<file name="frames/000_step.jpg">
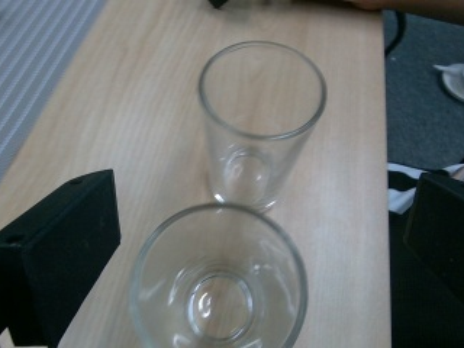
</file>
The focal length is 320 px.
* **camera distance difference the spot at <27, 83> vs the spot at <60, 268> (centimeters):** 22
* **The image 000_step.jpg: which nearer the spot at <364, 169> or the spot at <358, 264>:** spot at <358, 264>
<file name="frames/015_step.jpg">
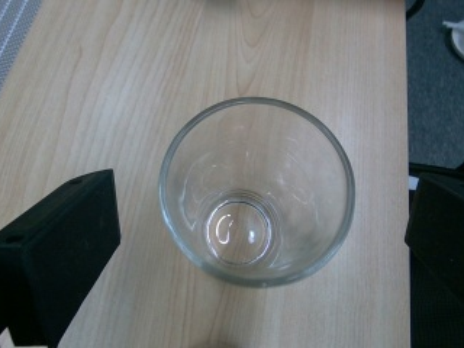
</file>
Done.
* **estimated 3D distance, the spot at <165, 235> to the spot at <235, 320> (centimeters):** 7
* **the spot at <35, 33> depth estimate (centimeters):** 25
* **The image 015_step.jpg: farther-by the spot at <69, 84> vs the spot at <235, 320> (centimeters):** 4
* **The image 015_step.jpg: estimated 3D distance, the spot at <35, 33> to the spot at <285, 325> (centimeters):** 28
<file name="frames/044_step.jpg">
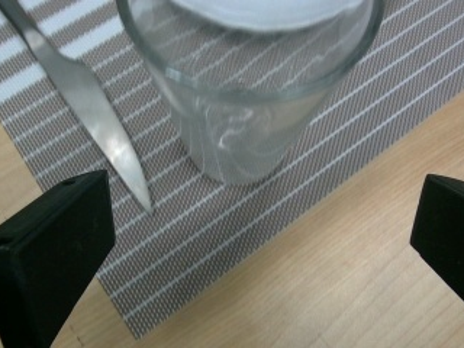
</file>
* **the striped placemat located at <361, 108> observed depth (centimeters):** 18
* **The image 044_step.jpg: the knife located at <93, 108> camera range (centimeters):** 18
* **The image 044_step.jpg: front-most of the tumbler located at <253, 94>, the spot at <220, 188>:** tumbler located at <253, 94>
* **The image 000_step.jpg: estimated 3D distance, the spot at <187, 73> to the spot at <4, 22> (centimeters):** 20
